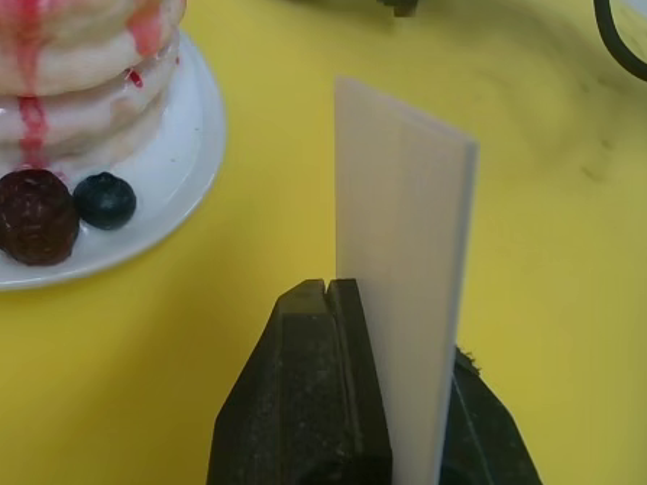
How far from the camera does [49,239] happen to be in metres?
0.106

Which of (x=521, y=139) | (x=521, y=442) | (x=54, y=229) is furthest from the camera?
(x=521, y=139)

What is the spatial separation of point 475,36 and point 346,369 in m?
0.243

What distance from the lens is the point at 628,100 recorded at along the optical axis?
300mm

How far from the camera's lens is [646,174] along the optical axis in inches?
10.57

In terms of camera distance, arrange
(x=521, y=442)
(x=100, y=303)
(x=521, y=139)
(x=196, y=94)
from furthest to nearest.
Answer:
(x=521, y=139), (x=196, y=94), (x=100, y=303), (x=521, y=442)

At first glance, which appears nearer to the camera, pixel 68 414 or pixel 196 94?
pixel 68 414

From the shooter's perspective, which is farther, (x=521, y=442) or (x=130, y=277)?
(x=130, y=277)

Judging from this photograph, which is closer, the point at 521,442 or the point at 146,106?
the point at 521,442

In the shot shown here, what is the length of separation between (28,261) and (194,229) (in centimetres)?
5.2

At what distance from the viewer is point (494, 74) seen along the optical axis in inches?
10.29

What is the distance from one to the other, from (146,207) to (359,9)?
0.153 meters

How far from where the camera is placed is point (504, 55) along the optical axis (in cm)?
27.5

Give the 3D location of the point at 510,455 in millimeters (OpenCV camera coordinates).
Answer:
(21, 23, 63)

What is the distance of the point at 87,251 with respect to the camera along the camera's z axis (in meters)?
0.116

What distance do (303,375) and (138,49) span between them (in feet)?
0.252

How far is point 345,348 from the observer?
70mm

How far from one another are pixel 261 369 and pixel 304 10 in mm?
189

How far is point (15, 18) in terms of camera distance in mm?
86

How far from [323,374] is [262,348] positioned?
1.0 centimetres

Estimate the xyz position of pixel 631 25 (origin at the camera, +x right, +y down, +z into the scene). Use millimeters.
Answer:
(185, -131, 352)

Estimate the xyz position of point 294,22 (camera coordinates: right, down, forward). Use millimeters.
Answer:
(-11, -84, 219)

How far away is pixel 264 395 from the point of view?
0.064 meters
